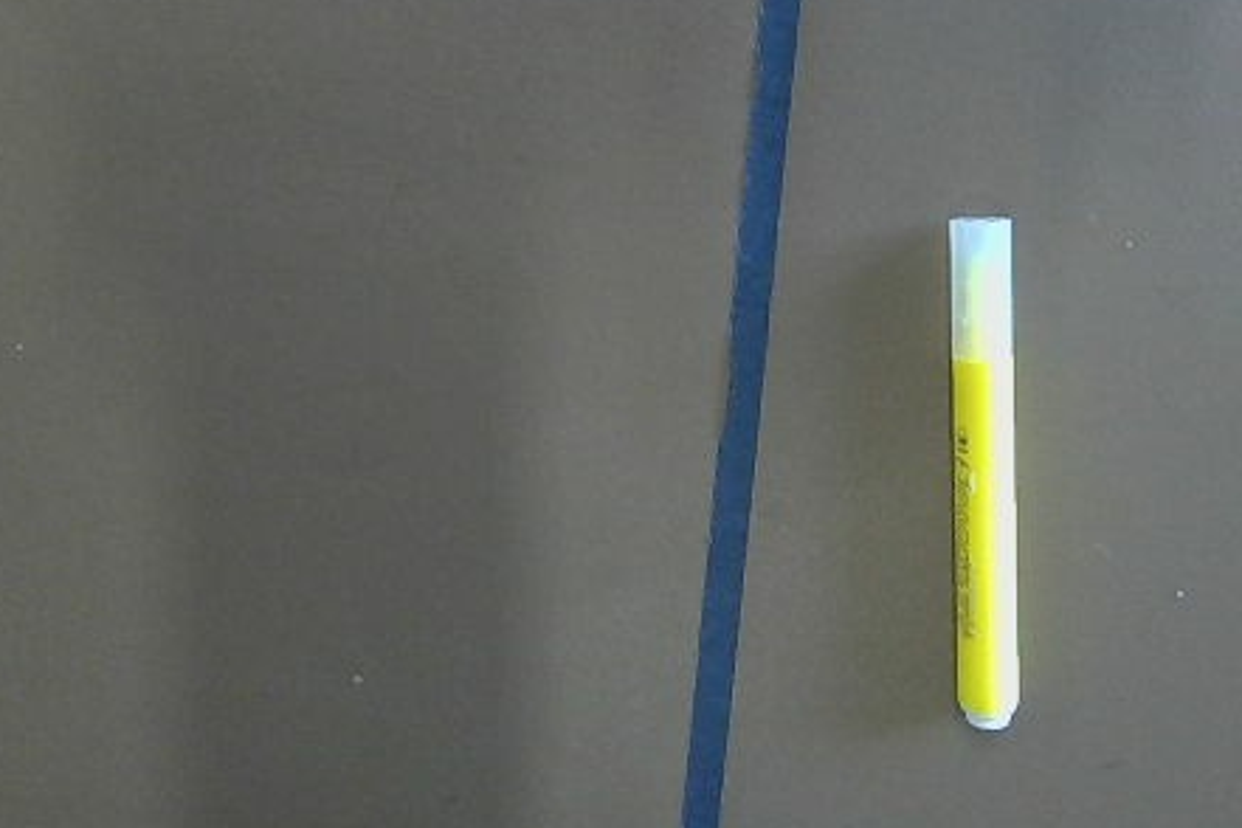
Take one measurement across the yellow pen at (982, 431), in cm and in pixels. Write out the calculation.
Real size ≈ 13.5 cm
Edge pixels: (979, 217), (988, 730)
Size in pixels = sqrt((988 - 979)^2 + (730 - 217)^2) = 513 px
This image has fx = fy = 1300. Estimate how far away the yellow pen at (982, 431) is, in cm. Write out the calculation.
Depth = focal length * real size / size in pixels = 1300 * 13.5 / 513 = 34.2 cm
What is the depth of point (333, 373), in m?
0.336
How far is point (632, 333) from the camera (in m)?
0.338
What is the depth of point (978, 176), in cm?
33.7
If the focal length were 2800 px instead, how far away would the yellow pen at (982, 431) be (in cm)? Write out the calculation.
Depth = focal length * real size / size in pixels = 2800 * 13.5 / 513 = 73.7 cm
